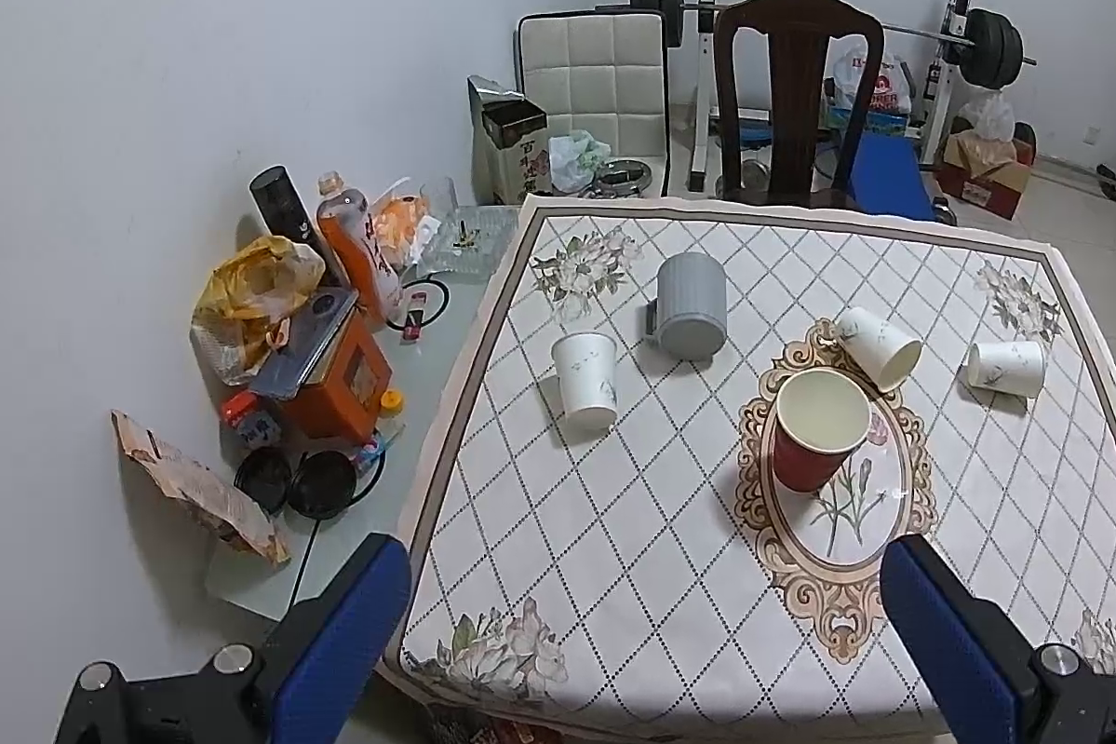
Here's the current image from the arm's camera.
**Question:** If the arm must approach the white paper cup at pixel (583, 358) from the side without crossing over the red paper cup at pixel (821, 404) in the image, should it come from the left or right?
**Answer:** left

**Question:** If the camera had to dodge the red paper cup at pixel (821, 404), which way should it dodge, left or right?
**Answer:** left

